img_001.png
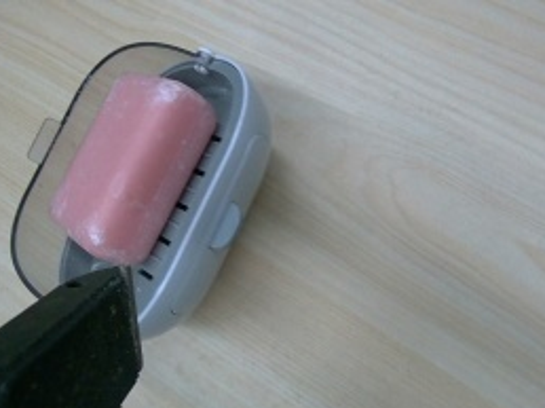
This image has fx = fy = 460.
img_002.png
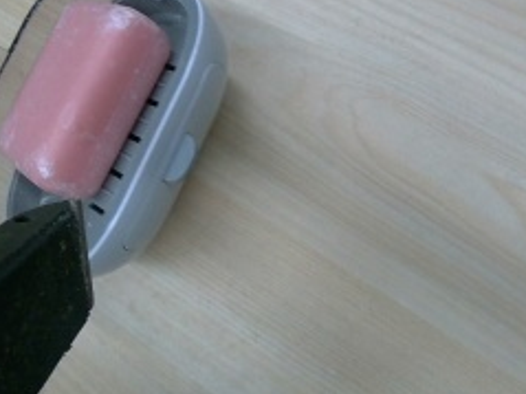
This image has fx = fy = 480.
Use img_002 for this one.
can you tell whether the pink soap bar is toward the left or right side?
left
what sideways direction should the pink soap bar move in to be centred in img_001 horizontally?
right
